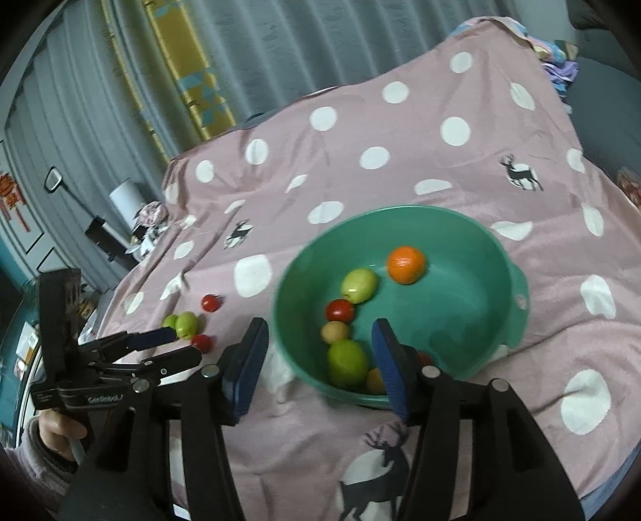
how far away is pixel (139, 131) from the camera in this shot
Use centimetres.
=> 89.0
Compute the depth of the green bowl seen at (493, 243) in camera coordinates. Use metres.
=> 0.171
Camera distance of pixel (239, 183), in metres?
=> 0.663
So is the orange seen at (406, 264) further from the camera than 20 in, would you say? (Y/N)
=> N
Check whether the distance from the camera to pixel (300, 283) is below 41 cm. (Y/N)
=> Y
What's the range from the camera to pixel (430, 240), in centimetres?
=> 25.1
